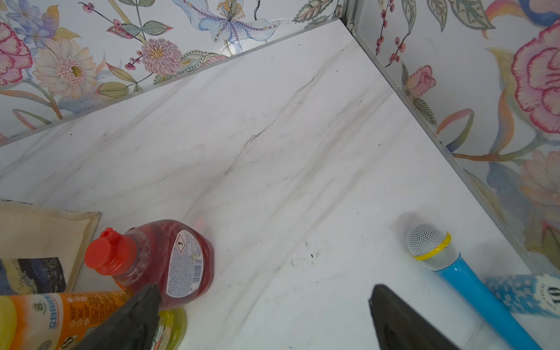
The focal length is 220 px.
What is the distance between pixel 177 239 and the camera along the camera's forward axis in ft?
0.77

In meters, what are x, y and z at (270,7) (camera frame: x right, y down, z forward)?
(-0.023, -0.359, 0.502)

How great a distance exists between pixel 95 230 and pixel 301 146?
15.88 inches

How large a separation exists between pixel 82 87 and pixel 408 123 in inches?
27.57

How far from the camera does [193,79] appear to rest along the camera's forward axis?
1.630ft

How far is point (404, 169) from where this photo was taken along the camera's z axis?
381 mm

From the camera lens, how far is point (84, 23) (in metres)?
0.39

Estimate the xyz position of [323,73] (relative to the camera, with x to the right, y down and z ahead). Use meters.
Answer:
(0.090, -0.203, 0.474)

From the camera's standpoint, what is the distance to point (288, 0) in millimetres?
504

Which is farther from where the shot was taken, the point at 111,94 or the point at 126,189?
the point at 111,94

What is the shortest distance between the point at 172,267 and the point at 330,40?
527 mm

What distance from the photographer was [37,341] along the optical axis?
6.57 inches

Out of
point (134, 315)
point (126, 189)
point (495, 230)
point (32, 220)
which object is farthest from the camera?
point (126, 189)

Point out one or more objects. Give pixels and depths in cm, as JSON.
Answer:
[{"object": "loose dark-red bottle", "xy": [168, 257], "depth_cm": 21.3}, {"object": "blue toy microphone", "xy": [472, 291], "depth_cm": 28.5}]

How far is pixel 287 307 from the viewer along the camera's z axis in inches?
12.31

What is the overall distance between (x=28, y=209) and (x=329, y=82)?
52.9 cm

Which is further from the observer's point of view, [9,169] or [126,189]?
[9,169]

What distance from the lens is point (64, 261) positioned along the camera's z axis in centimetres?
31.5
